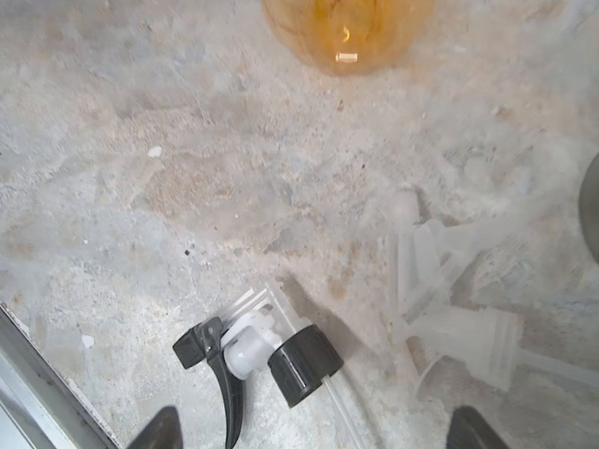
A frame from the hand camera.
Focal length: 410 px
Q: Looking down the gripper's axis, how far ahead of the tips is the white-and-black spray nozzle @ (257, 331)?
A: Looks like 0.088 m.
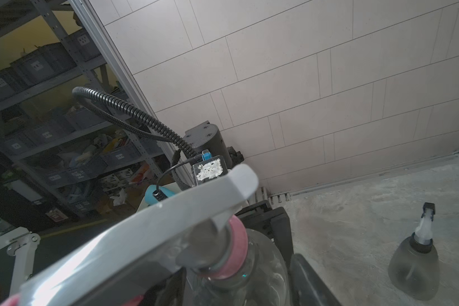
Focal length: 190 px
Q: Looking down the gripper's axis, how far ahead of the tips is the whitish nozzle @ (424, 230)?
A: Looks like 0.199 m.
